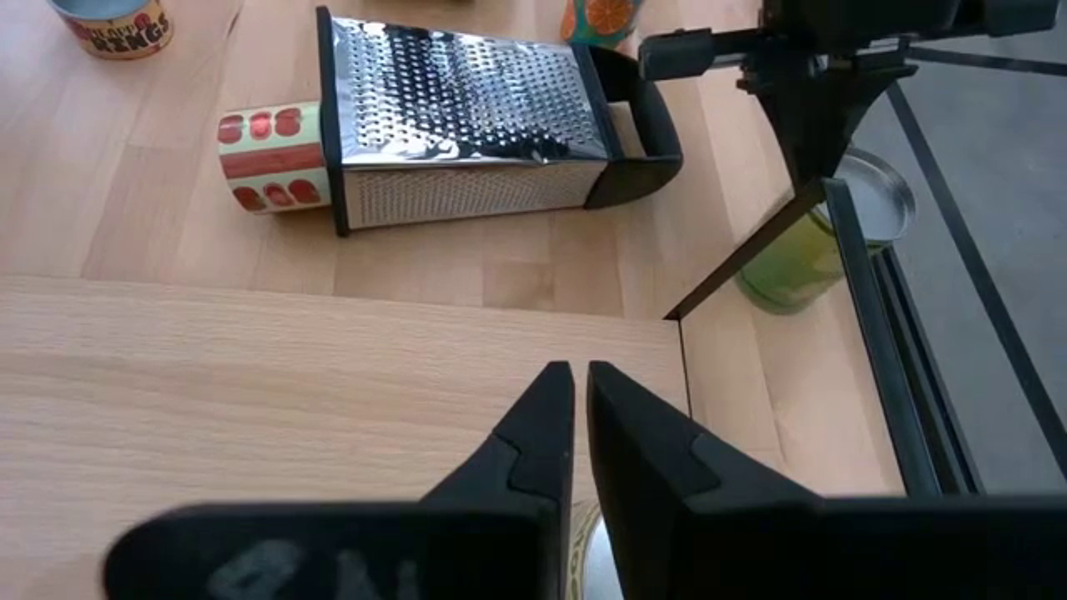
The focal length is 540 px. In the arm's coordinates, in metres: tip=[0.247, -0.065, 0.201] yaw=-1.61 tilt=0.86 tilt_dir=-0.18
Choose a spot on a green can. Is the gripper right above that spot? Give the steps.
Green can: at (811, 244)
Where the gripper would land: (486, 511)
Gap right in the image ≈ 0.168 m
Gap up in the image ≈ 0.135 m
Image right, in the arm's axes = (cos(yaw), sin(yaw)) = (cos(-1.61), sin(-1.61)) = (-0.039, -0.999)
Image up, in the arm's axes = (-sin(yaw), cos(yaw)) = (0.999, -0.039)
Move = gap right × image right + gap up × image up = 0.168 × (-0.039, -0.999) + 0.135 × (0.999, -0.039) = (0.128, -0.173) m
Goal = tip + move = (0.247, -0.065) + (0.128, -0.173) = (0.375, -0.238) m
Distance to move = √(0.128² + (-0.173)²) = 0.215 m
Lined up (within 0.02 m)? 0.215 ≥ 0.02, so no
